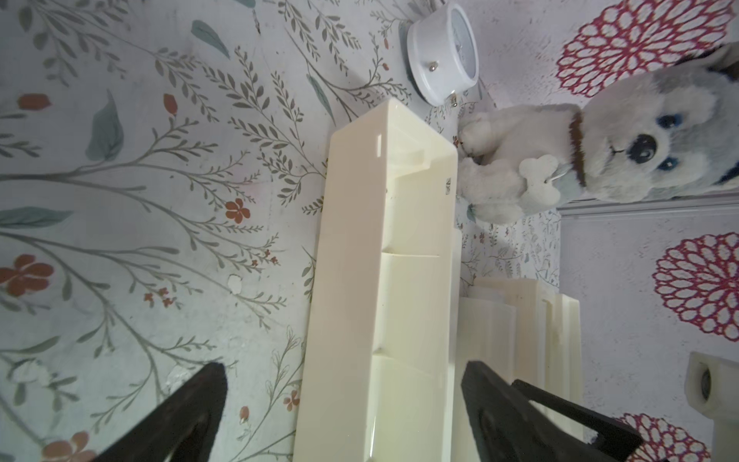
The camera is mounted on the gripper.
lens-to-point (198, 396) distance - 7.8cm.
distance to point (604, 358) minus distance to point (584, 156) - 36.6cm.
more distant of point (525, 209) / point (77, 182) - Point (525, 209).
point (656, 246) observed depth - 62.1cm.
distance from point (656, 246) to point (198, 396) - 95.1cm.
